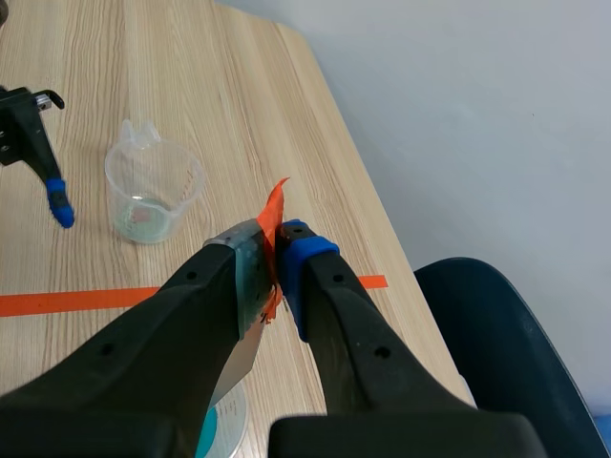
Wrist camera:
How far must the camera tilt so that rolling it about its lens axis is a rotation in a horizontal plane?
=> About 45°
